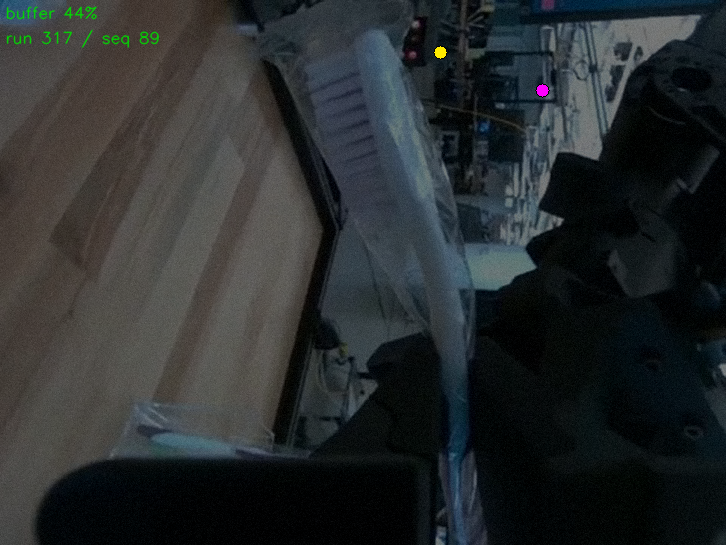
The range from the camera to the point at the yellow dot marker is 211.6 inches.
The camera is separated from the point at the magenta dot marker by 206.2 inches.
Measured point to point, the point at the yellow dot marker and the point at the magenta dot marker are 47.1 inches apart.
